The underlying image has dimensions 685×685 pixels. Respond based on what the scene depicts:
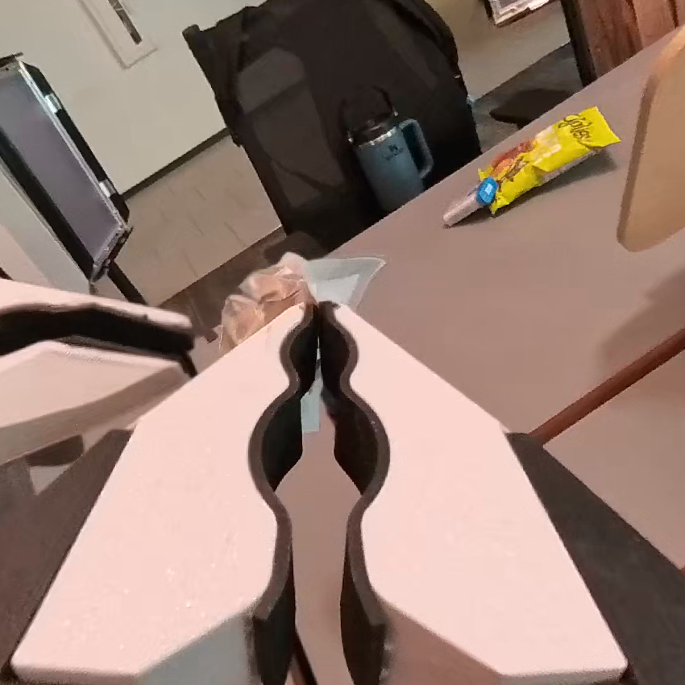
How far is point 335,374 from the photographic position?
0.13 m

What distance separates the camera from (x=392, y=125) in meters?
1.29

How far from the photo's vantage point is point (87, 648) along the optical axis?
0.208ft

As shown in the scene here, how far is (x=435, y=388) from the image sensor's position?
105mm

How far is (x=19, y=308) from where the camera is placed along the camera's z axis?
142mm

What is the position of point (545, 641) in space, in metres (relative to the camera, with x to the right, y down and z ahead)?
(0.021, 0.031, 0.066)

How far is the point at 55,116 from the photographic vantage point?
107.5cm

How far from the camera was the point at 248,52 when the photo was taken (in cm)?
130.0

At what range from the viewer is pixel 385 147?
4.222ft

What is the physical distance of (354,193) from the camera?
1415 mm
